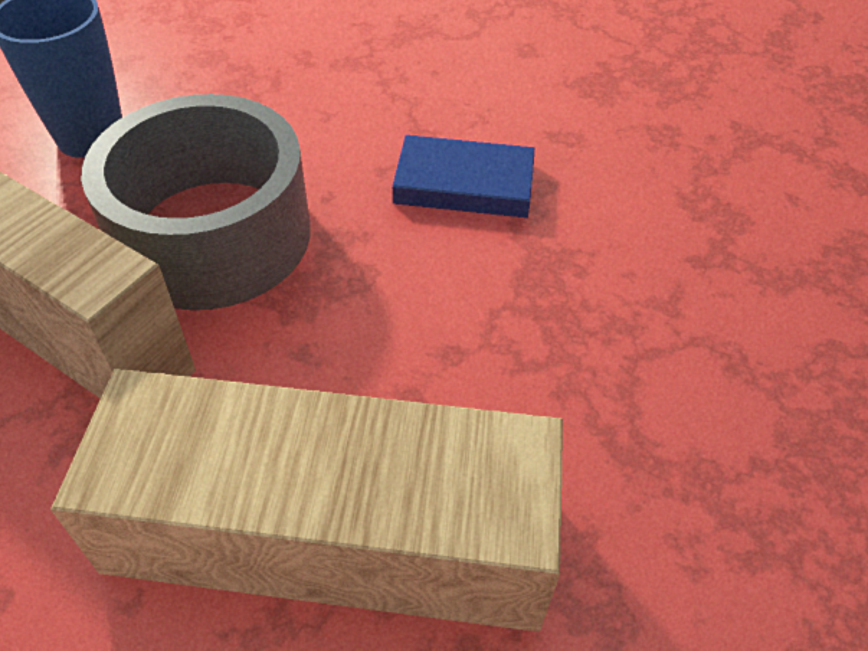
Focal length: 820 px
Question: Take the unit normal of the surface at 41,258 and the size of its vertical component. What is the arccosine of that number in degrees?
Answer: Approximately 0 degrees.

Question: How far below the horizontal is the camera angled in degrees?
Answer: Approximately 51 degrees.

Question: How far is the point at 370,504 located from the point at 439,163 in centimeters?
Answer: Approximately 21.1 cm.

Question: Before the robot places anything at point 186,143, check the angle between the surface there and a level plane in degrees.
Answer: Approximately 90 degrees.

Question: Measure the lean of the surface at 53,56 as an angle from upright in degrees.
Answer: Approximately 3 degrees.

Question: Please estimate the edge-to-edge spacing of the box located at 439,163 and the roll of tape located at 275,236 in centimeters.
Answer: Approximately 4.2 cm.

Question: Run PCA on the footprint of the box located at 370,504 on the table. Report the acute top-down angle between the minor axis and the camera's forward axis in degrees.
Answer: Approximately 7 degrees.

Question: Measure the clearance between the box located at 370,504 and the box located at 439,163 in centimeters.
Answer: Approximately 14.7 cm.

